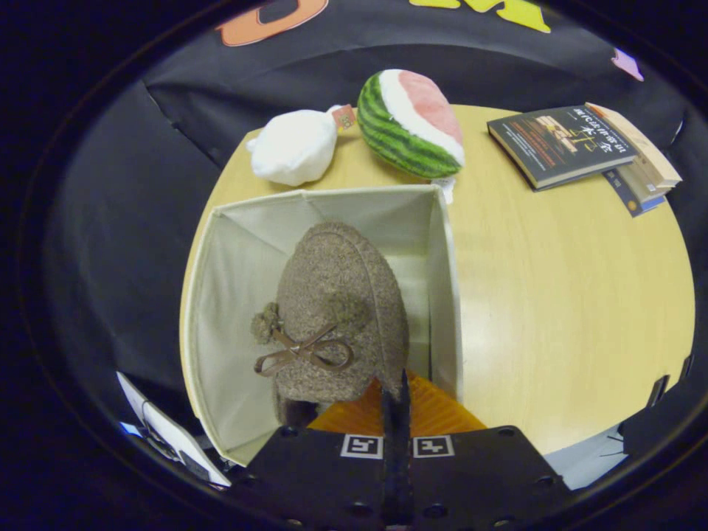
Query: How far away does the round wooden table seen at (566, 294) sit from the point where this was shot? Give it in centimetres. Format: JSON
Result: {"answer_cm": 21.4}
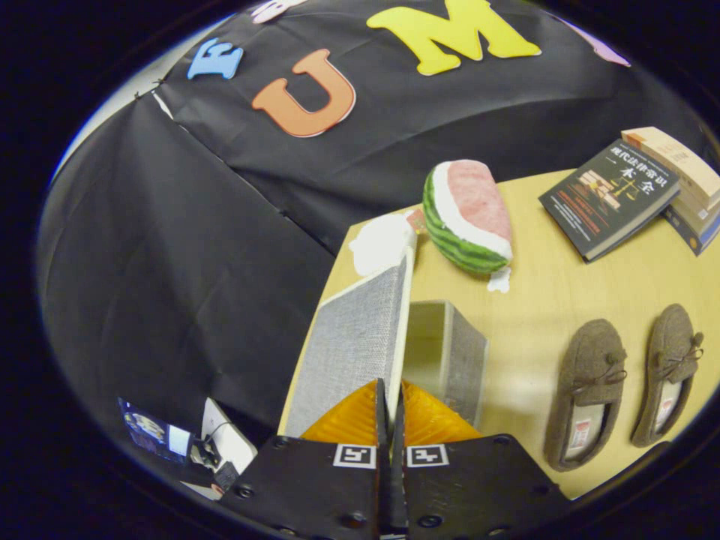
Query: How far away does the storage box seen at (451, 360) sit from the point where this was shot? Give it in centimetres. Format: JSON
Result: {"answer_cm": 19.1}
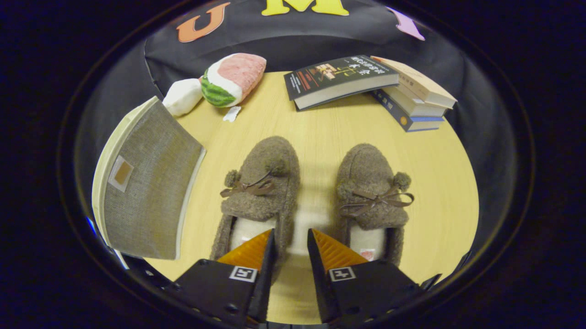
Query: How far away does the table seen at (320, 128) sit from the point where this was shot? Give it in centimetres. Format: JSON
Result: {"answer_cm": 27.2}
